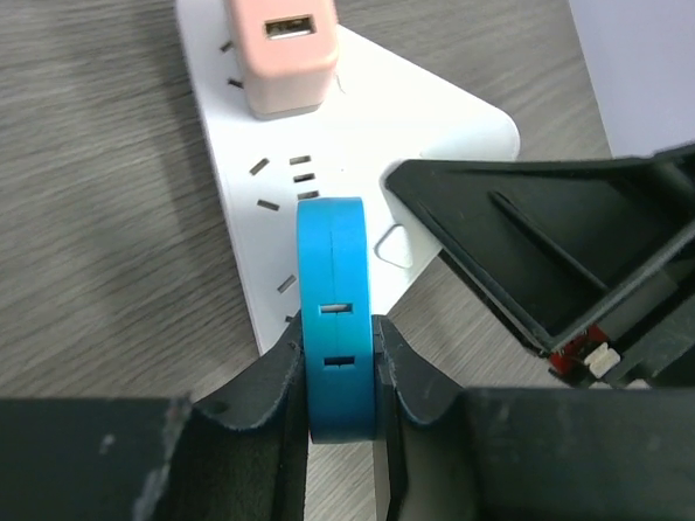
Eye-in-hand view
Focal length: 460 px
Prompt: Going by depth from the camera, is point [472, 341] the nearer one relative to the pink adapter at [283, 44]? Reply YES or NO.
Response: NO

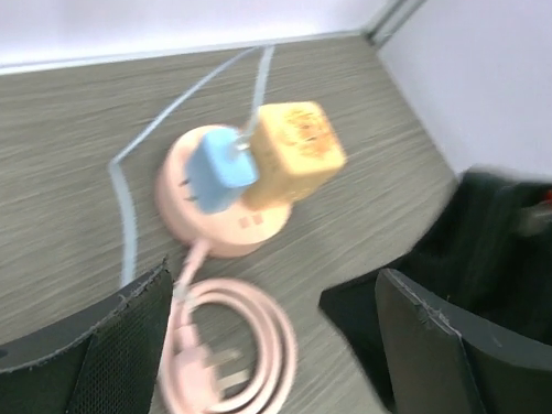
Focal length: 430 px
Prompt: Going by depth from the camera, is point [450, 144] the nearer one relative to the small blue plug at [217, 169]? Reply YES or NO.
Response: NO

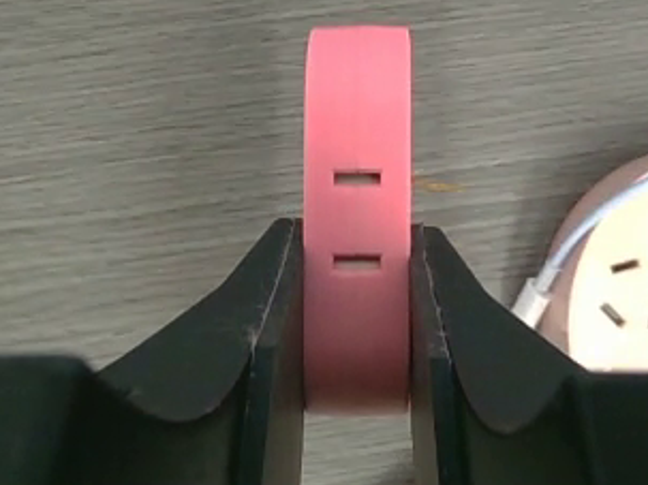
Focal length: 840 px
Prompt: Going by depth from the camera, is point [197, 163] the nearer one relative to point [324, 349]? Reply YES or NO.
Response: NO

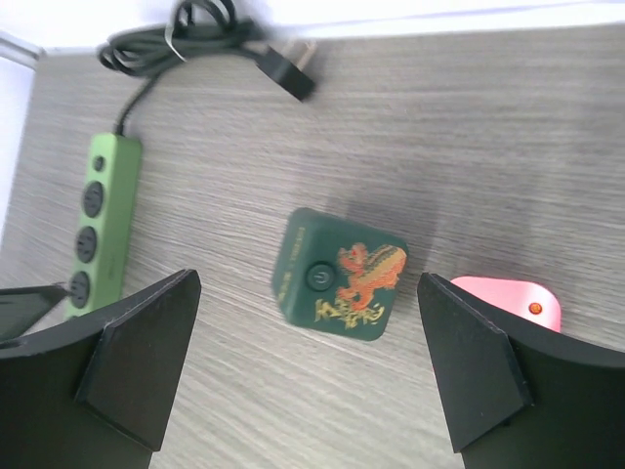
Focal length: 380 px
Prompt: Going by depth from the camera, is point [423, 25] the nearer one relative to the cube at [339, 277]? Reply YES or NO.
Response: NO

